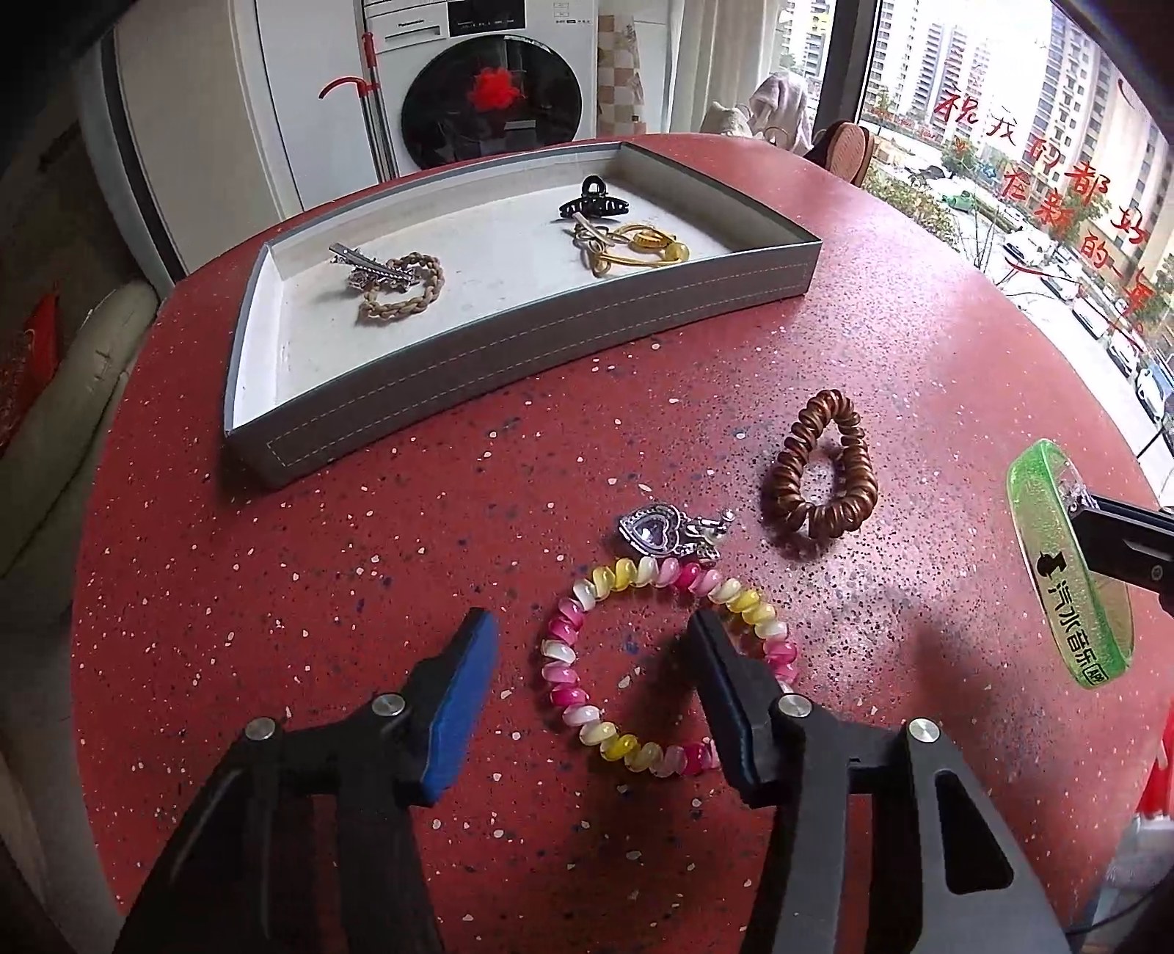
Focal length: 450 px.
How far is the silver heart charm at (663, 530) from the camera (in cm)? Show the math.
Physical size ≈ 3.2 cm
Endpoints: (618, 525), (720, 538)
Apparent size = √((720 - 618)² + (538 - 525)²) = 103 px
Distance from the camera = focal length · physical size / apparent size = 450 · 3.2 / 103 = 14.0 cm
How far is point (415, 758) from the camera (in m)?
0.07
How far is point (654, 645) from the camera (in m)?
0.12
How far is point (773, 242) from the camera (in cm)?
22.1
